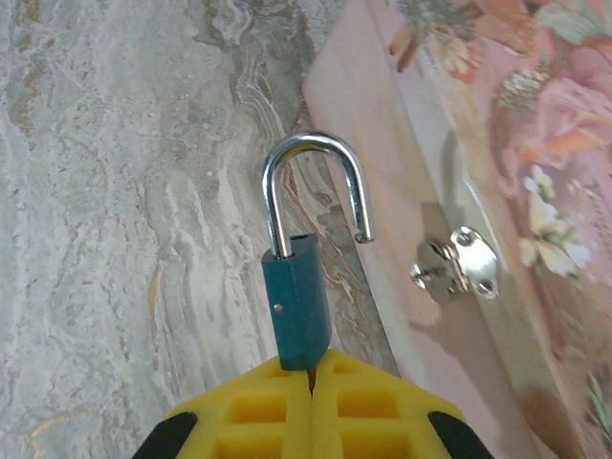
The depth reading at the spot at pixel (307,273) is 8 cm.
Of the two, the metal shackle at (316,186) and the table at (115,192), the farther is the metal shackle.
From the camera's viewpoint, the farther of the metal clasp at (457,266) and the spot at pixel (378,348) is the spot at pixel (378,348).
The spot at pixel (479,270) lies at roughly 11 cm from the camera.
